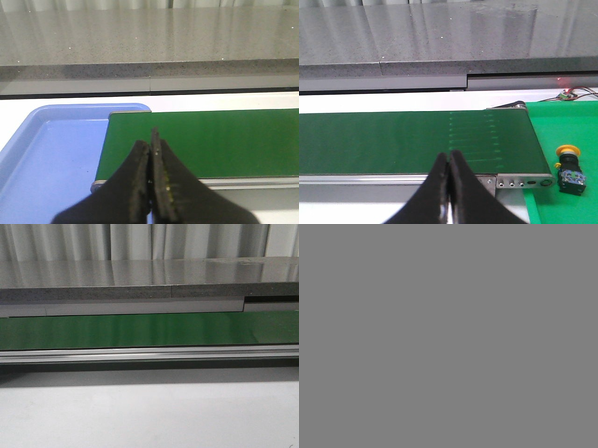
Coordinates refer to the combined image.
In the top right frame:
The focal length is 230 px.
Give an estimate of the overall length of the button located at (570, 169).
Looks like 8.2 centimetres.
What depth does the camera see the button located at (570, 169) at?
Close to 36.7 centimetres.
